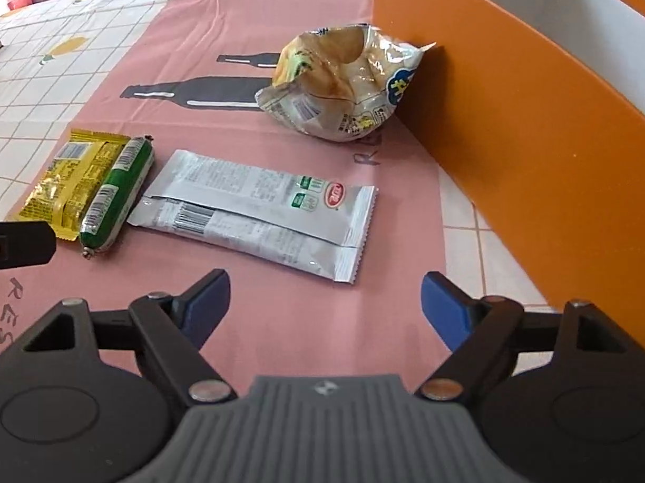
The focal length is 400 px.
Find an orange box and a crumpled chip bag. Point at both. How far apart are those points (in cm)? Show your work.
Orange box: at (544, 155), depth ~ 16.7 cm
Crumpled chip bag: at (346, 81), depth ~ 23.4 cm
Difference across the image ~ 10.3 cm
Depth difference = 23.4 - 16.7 = 6.7 cm
Total distance = sqrt(difference across the image**2 + depth difference**2) = sqrt(10.3**2 + 6.7**2) = 12.3 cm
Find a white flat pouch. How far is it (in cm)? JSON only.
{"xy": [260, 216], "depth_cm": 21.6}
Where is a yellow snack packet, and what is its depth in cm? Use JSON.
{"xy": [75, 179], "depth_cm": 22.3}
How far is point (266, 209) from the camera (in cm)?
22.0
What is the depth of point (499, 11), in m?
0.16
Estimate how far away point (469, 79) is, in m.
0.20
